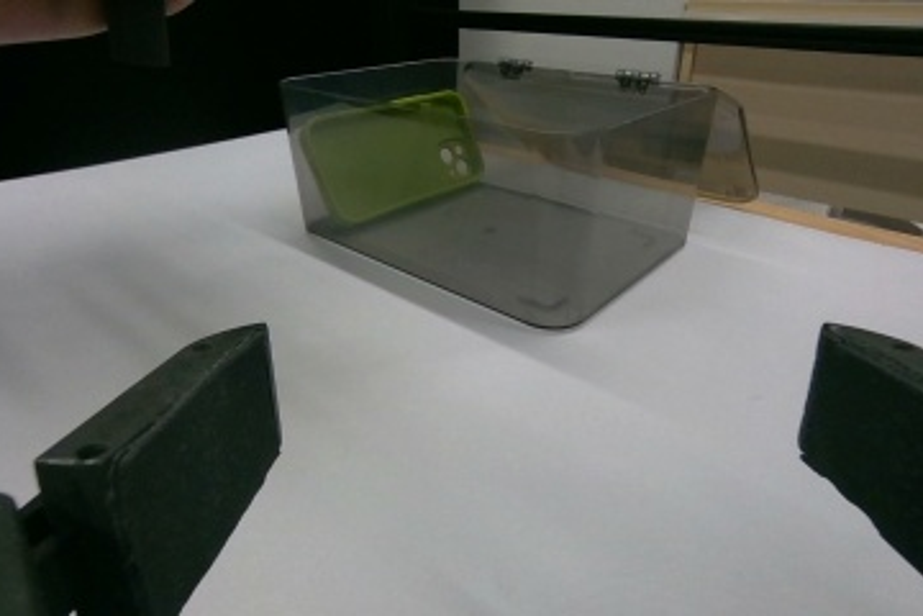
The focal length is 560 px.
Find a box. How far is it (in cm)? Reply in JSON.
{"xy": [498, 173], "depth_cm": 25.4}
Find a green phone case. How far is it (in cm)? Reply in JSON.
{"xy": [393, 155], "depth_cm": 29.6}
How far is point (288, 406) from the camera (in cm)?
23.0
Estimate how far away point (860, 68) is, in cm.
118.3
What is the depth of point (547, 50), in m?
1.59
